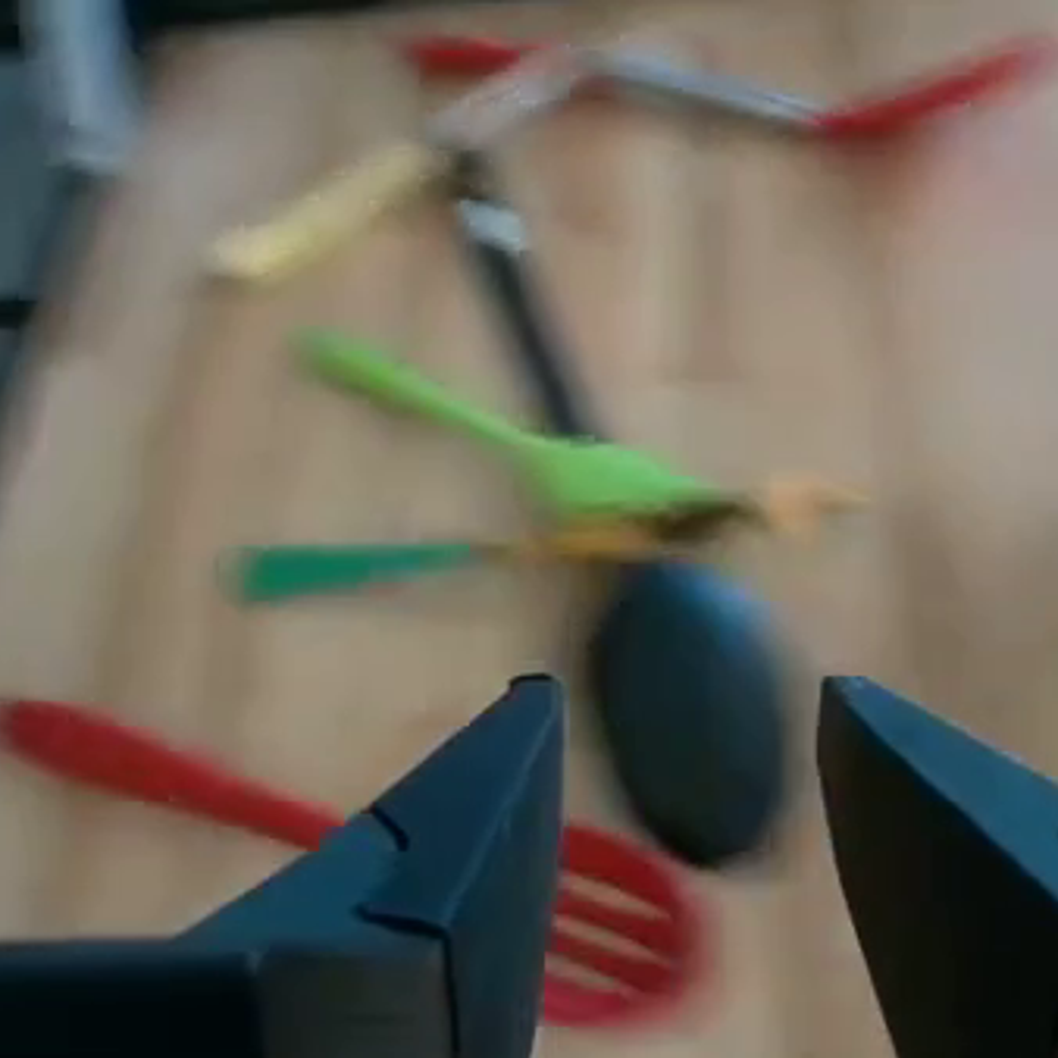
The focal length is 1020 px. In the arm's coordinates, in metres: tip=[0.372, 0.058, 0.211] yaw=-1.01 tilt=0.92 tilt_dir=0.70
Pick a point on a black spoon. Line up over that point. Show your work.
Black spoon: at (693, 746)
Spot straight below the gripper: (782, 1010)
Gap right in the picture ≈ -0.022 m
Gap up in the picture ≈ 0.074 m
Picture right, in the arm's axes = (cos(yaw), sin(yaw)) = (cos(-1.01), sin(-1.01)) = (0.532, -0.847)
Picture up, in the arm's axes = (-sin(yaw), cos(yaw)) = (0.847, 0.532)
Move = gap right * picture right + gap up * picture up = -0.022 * (0.532, -0.847) + 0.074 * (0.847, 0.532) = (0.051, 0.058) m
Goal = tip + move = (0.372, 0.058) + (0.051, 0.058) = (0.423, 0.116) m
Length of the move = sqrt(0.051^2 + 0.058^2) = 0.077 m
Lined up before the move (within 0.02 m)? 0.077 >= 0.02, so no
